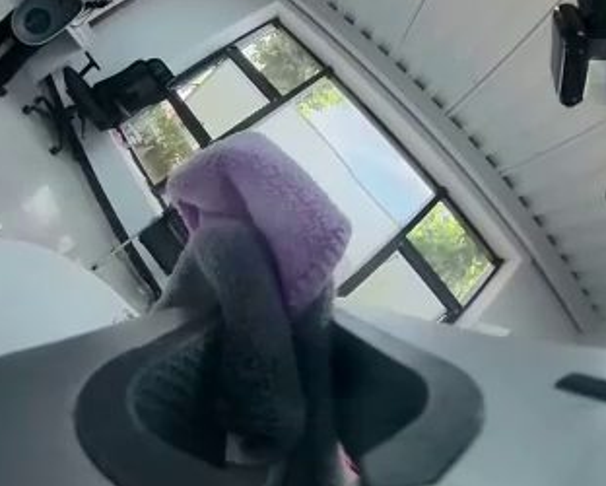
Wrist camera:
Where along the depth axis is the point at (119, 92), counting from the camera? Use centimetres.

It's 207.4 cm away.

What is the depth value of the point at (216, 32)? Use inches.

I'd estimate 93.9 in.

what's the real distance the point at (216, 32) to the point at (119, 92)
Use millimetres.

approx 1204 mm

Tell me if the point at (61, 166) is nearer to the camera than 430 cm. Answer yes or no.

yes

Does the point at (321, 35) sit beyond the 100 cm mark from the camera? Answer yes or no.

yes

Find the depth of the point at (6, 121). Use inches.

Roughly 50.1 in.

